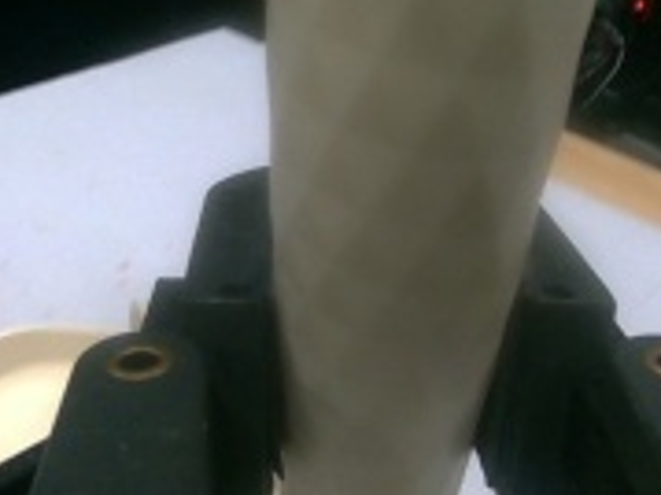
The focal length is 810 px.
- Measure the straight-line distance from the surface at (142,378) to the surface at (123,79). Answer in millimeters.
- 479 millimeters
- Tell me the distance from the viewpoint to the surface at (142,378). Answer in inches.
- 2.8 inches
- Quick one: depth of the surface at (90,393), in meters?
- 0.067 meters
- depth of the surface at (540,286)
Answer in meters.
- 0.080 meters
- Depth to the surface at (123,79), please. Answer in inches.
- 20.4 inches
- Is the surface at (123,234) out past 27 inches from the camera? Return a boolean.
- false
